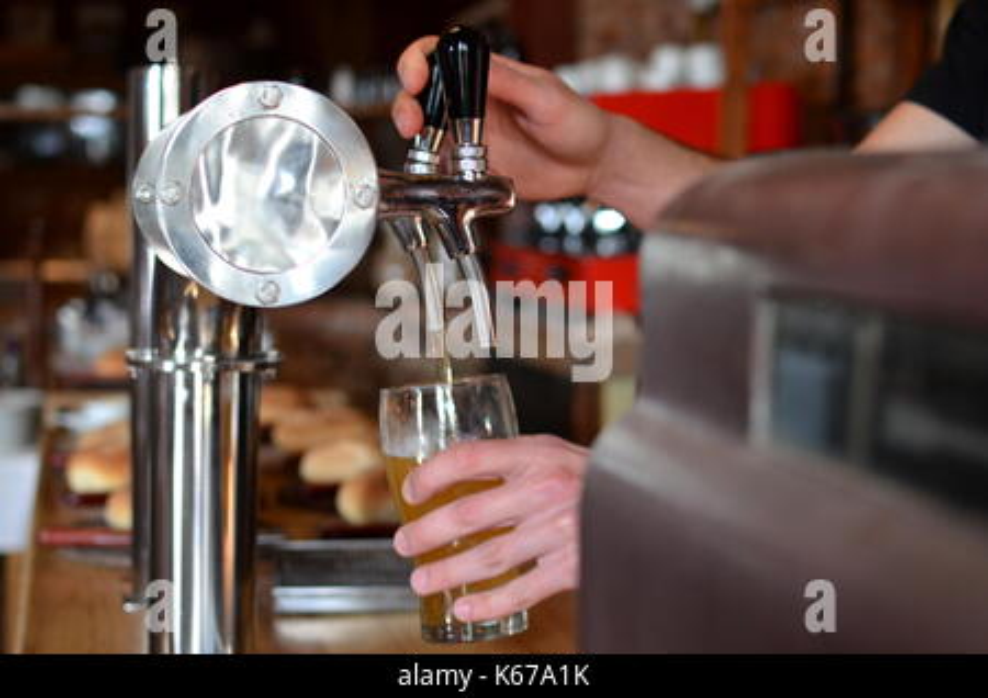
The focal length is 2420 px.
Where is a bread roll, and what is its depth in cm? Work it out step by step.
Location: (321, 429)
Endpoints: (273, 433), (372, 424)
Apparent size = sqrt((372 - 273)^2 + (433 - 424)^2) = 99 px
Physical size: about 10.2 cm
Distance = focal length * physical size / apparent size = 2420 * 10.2 / 99 = 249.3 cm
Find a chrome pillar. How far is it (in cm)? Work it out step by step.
Location: (189, 424)
Endpoints: (163, 64), (207, 653)
Apparent size = sqrt((207 - 163)^2 + (653 - 64)^2) = 591 px
Physical size: about 35.6 cm
Distance = focal length * physical size / apparent size = 2420 * 35.6 / 591 = 145.8 cm
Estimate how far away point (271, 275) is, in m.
1.249
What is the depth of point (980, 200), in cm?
91.7
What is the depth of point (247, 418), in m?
1.462
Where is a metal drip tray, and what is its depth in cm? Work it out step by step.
Location: (341, 578)
Endpoints: (275, 576), (407, 580)
Apparent size = sqrt((407 - 275)^2 + (580 - 576)^2) = 132 px
Physical size: about 10.1 cm
Distance = focal length * physical size / apparent size = 2420 * 10.1 / 132 = 185.2 cm
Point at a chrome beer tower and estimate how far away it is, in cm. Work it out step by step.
Location: (247, 257)
Endpoints: (150, 648), (453, 29)
Apparent size = sqrt((453 - 150)^2 + (648 - 29)^2) = 689 px
Physical size: about 37.8 cm
Distance = focal length * physical size / apparent size = 2420 * 37.8 / 689 = 132.8 cm
